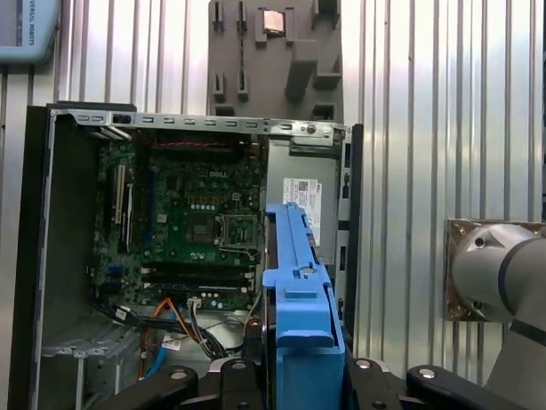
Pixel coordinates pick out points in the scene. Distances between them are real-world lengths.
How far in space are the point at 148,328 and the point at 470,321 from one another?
0.48 metres

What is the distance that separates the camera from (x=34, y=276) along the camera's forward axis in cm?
36.8

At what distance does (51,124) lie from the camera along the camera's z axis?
375 mm

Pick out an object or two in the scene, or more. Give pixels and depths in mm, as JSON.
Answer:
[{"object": "disk", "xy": [296, 282], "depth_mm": 133}]

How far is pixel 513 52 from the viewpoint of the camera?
0.57 m

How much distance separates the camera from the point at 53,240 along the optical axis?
39.0 cm

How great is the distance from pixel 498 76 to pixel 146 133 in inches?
21.80

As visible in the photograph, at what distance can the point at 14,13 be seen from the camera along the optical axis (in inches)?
20.22

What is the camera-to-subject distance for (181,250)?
1.728ft

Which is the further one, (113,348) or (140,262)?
(140,262)

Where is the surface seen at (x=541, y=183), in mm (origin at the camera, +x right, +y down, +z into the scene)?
(433, -34, 564)

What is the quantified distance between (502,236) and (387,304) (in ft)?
0.64

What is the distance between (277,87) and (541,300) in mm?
438

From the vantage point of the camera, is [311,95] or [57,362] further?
[311,95]

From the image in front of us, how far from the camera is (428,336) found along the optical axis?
1.819 feet

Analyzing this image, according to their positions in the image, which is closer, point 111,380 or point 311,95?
point 111,380

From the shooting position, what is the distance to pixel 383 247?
557 millimetres

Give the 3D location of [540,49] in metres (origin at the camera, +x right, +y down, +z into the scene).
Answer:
(0.437, -0.255, 0.573)
